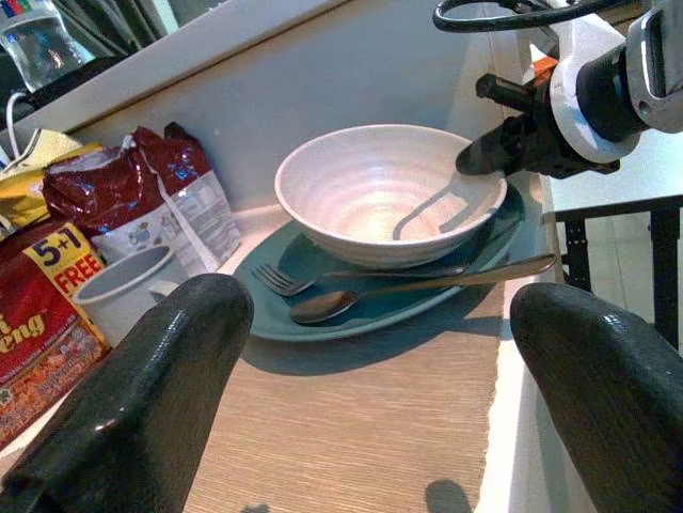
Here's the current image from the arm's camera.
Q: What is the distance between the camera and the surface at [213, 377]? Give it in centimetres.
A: 8.5 cm
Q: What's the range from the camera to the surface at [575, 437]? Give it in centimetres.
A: 8.0 cm
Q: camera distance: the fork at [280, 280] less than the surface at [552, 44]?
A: No
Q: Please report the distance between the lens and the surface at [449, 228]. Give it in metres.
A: 0.329 m
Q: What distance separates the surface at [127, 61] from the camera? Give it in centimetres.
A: 46.0 cm
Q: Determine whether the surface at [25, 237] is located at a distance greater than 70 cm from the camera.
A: No
